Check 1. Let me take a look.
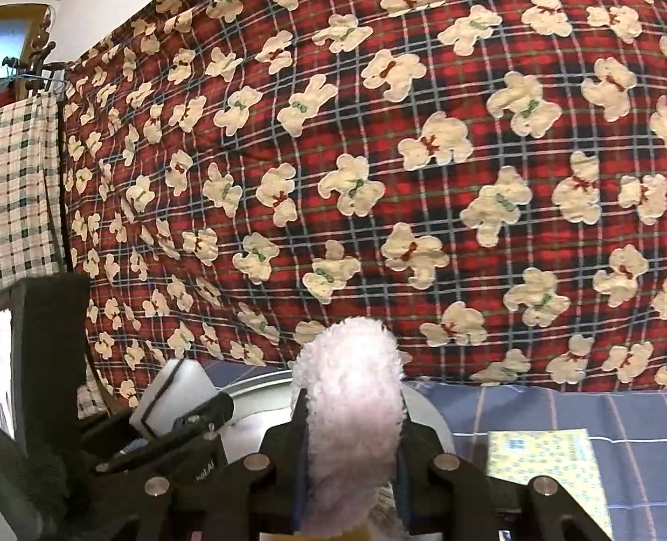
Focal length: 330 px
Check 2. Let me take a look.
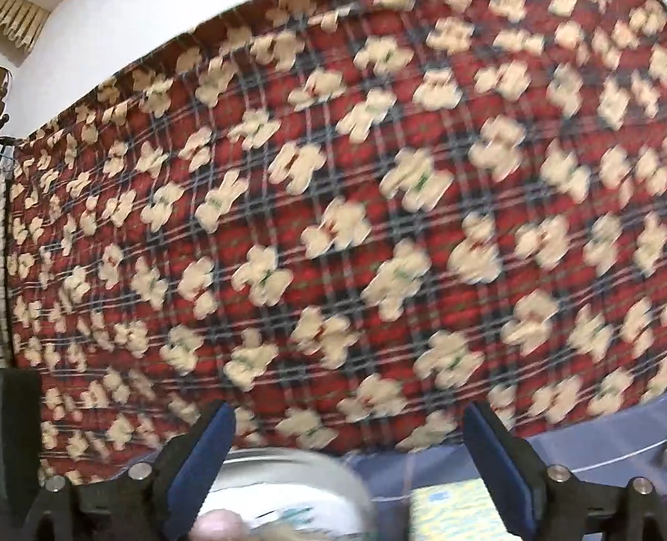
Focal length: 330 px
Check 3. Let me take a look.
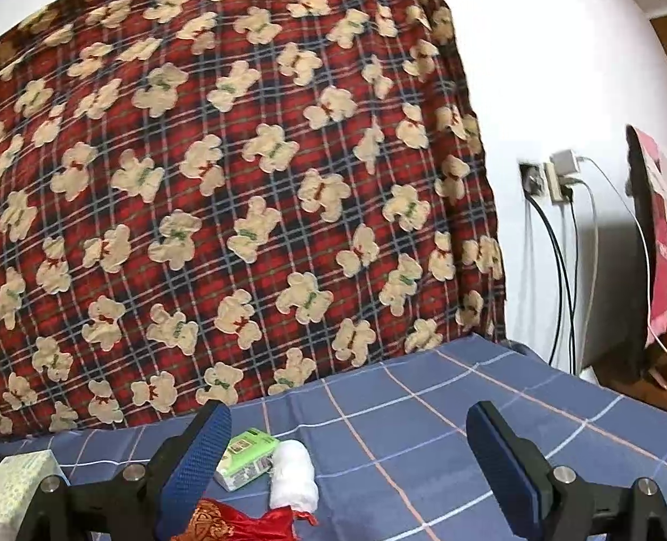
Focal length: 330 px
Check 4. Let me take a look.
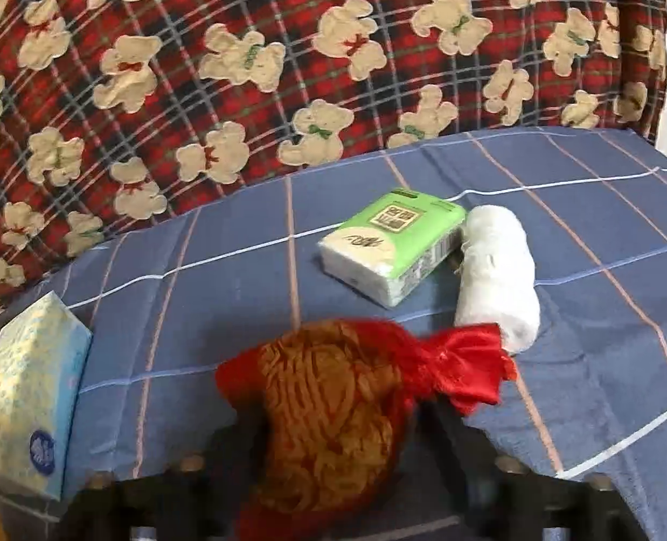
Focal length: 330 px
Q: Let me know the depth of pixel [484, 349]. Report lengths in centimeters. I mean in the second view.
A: approximately 34.9 cm
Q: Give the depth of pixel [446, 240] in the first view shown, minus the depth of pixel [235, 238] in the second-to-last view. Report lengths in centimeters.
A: -8.8 cm
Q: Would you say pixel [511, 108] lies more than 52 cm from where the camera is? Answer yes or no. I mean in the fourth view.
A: no
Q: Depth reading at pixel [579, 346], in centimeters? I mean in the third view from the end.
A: approximately 33.0 cm
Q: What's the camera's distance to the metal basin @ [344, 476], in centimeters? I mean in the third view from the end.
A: approximately 26.1 cm
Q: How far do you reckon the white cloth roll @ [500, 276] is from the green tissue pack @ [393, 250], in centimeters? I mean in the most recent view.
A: approximately 5.1 cm
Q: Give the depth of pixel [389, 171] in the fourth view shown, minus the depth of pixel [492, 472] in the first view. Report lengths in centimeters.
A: 8.8 cm
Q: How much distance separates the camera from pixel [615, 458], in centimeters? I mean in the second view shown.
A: approximately 21.8 cm
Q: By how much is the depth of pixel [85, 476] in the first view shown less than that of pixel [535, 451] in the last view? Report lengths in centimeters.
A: 2.1 cm
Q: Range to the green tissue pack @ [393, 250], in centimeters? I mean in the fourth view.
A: approximately 15.4 cm
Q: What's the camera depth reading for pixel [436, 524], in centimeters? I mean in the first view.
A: approximately 5.5 cm
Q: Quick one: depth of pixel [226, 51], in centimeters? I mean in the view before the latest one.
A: approximately 39.0 cm
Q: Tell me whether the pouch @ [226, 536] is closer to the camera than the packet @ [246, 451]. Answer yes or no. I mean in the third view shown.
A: yes
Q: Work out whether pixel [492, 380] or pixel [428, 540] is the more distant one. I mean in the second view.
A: pixel [492, 380]
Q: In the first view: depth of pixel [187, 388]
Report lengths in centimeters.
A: approximately 17.3 cm
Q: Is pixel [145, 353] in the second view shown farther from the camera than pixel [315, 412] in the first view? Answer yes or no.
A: yes
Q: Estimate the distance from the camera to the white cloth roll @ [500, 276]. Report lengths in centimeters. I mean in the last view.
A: approximately 12.8 cm
